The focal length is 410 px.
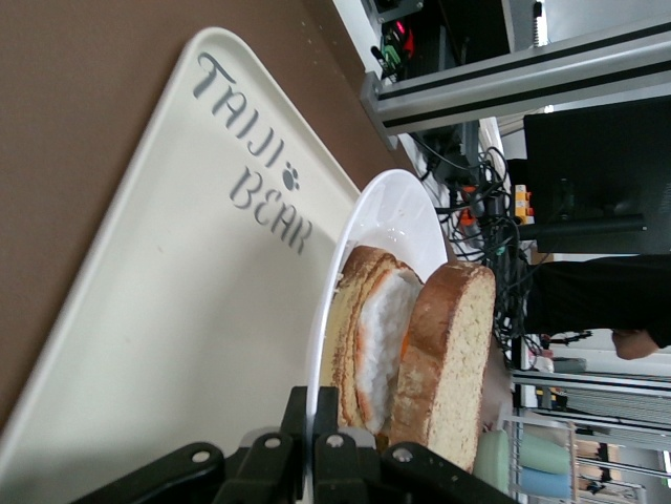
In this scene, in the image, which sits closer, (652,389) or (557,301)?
(652,389)

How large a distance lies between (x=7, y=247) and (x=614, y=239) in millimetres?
1132

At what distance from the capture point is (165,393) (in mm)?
188

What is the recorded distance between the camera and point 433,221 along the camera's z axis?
26.4 centimetres

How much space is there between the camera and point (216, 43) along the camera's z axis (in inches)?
8.80

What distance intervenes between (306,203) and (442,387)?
0.575ft

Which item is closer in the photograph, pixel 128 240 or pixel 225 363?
pixel 128 240

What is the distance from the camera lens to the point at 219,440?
21.5 centimetres

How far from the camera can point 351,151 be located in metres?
0.380

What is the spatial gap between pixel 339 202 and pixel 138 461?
9.21 inches

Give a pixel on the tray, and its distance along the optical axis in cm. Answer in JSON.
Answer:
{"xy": [190, 294], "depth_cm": 20.4}

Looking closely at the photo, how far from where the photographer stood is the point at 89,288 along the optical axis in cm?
16.0

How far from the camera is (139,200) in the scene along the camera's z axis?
0.597 ft

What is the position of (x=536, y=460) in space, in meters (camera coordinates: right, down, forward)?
(0.482, 0.498, 0.984)

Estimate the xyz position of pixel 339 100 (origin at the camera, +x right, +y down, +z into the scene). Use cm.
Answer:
(0.0, -14.0, 36.4)

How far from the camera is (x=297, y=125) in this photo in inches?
11.22

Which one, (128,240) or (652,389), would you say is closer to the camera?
(128,240)

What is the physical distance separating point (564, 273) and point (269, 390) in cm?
168.9

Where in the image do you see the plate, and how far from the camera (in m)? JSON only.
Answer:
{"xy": [393, 219], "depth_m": 0.234}
